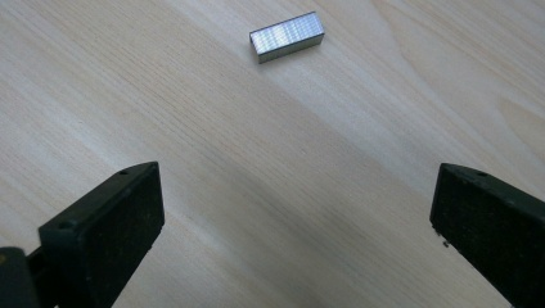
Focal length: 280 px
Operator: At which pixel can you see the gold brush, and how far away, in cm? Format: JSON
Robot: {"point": null, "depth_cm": null}
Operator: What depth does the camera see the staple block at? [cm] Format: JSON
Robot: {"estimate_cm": 13.2}
